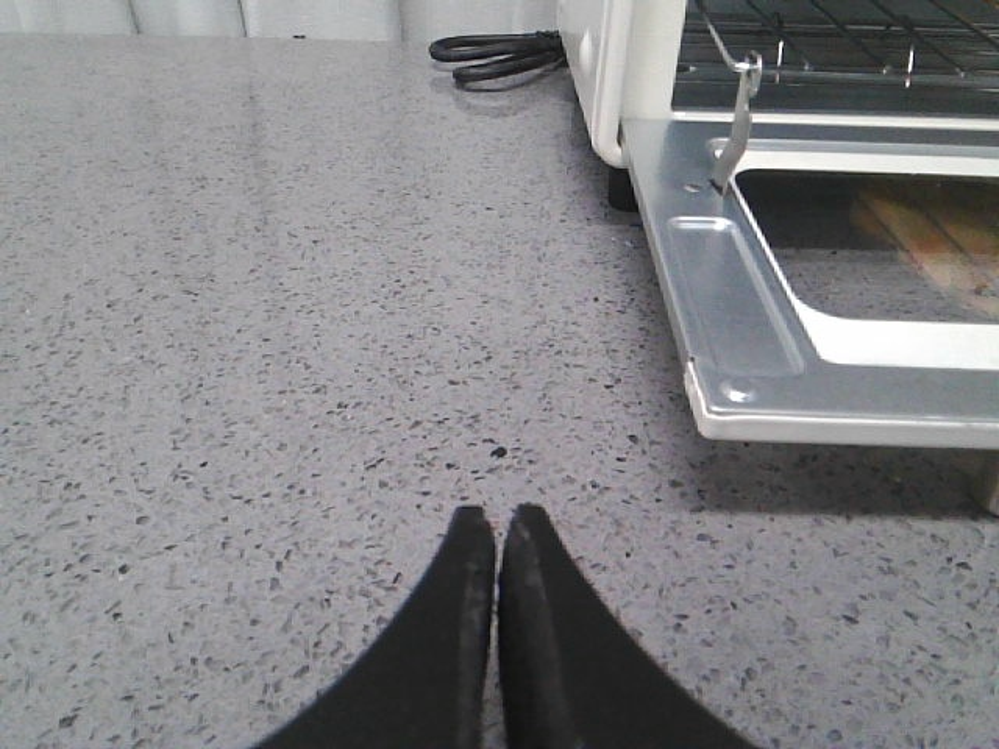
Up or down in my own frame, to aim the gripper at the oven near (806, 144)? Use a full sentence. To aim directly at the oven near (806, 144), the end effector must shift, in its own frame, up.
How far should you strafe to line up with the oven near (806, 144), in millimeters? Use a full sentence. To be in line with the oven near (806, 144), the fingertips should slide 108 mm right.
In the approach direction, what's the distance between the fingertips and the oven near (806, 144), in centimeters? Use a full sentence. For the fingertips to be even with the oven near (806, 144), the arm must advance 17.6 cm.
